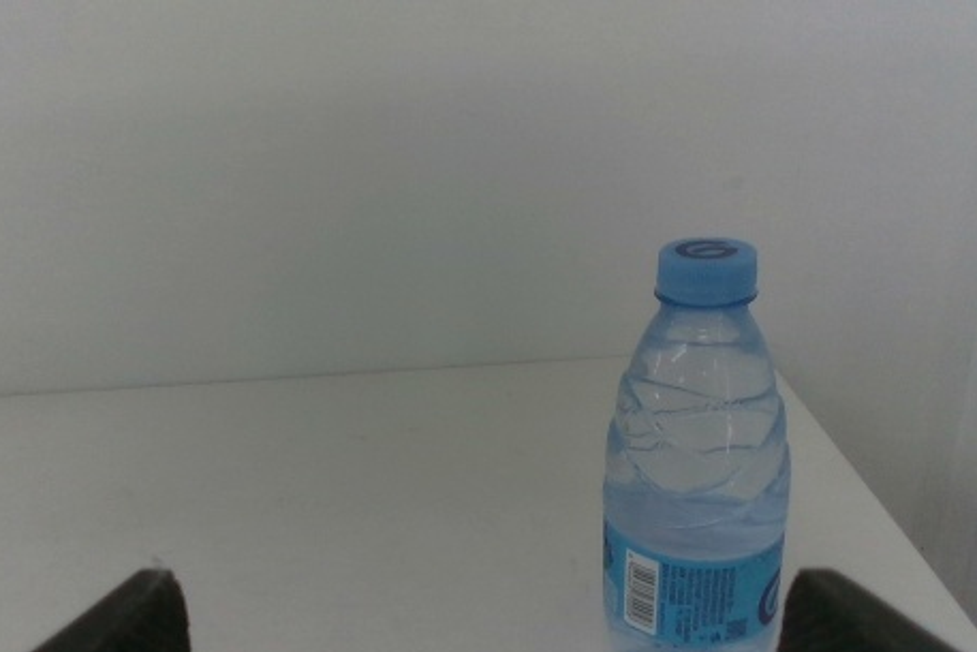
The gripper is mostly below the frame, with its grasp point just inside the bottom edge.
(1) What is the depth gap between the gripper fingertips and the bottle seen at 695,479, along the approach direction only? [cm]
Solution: 20.3 centimeters
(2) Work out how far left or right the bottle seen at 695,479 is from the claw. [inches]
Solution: right 3.3 inches
